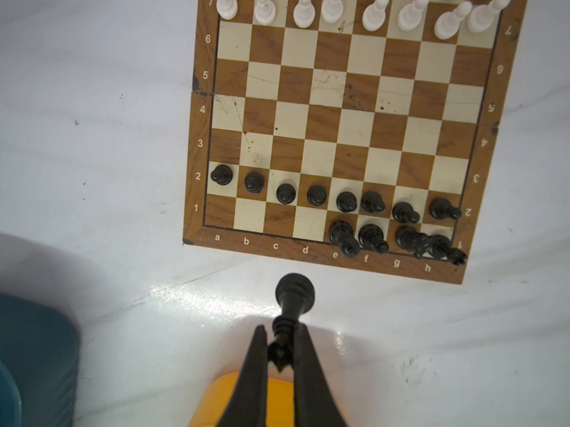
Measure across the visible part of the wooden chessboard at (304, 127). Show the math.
True span ≈ 23.8 cm
Opposite edges: (190, 119), (495, 142)
Span in pixels = √((495 - 190)² + (142 - 119)²) = 306 px
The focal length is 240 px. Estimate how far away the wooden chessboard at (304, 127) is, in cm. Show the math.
Depth = focal length × true span / span in pixels = 240 × 23.8 / 306 = 18.7 cm
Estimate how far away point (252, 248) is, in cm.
20.6
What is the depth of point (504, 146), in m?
0.20
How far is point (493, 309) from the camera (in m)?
0.21
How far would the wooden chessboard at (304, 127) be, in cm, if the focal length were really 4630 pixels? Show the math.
Depth = focal length × true span / span in pixels = 4630 × 23.8 / 306 = 360.1 cm
